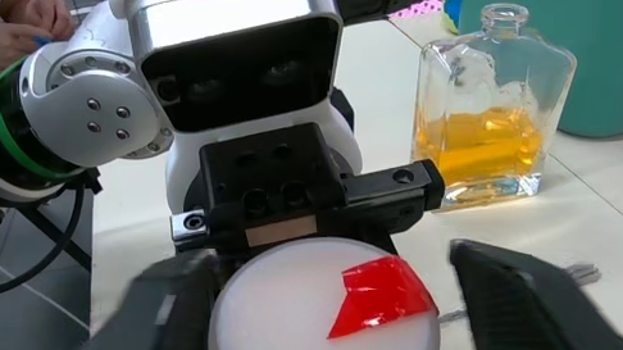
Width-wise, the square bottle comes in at 10.1 cm.
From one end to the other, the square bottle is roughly 14.7 cm.
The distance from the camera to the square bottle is 35.6 cm.
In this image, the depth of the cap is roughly 8.7 cm.
